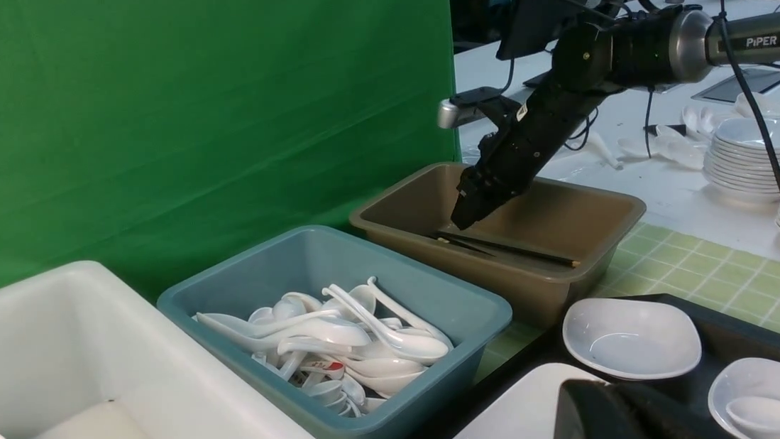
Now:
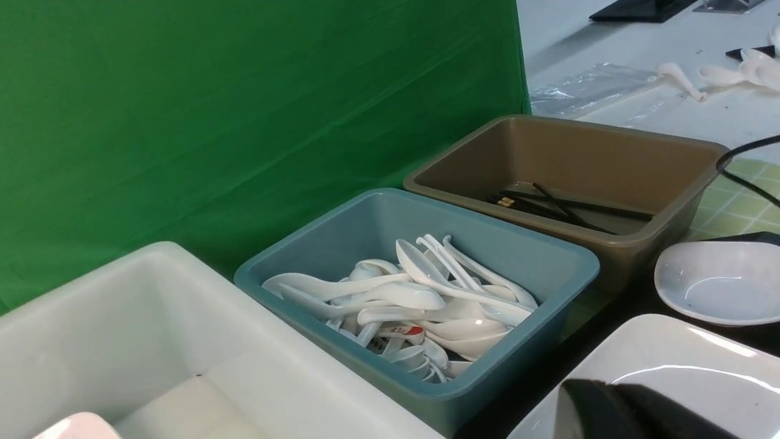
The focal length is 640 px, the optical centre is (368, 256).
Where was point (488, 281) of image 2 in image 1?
[408, 323]
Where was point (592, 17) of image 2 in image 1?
[525, 83]
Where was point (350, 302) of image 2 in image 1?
[274, 337]
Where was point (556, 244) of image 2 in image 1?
[475, 290]
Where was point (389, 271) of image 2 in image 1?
[314, 307]
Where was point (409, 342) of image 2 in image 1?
[328, 377]
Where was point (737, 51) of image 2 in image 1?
[653, 127]
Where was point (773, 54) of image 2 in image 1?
[684, 132]
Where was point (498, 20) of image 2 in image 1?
[436, 77]
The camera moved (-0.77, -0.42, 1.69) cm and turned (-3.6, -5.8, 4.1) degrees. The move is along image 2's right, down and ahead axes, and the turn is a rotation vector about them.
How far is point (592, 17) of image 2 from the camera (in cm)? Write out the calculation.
In image 1: (525, 83)
Lens distortion: small
Corrected for the turn = (525, 83) rotated by (3.6, 5.8, -4.1) degrees = (585, 19)
Parallax in x = 585 − 592 = -7 px, too small to triangulate
Depth ≈ 148.9 cm
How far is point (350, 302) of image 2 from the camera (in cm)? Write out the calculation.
In image 1: (274, 337)
Lens distortion: small
Corrected for the turn = (274, 337) rotated by (3.6, 5.8, -4.1) degrees = (344, 300)
Parallax in x = 344 − 350 = -6 px, too small to triangulate
Depth ≈ 64.4 cm
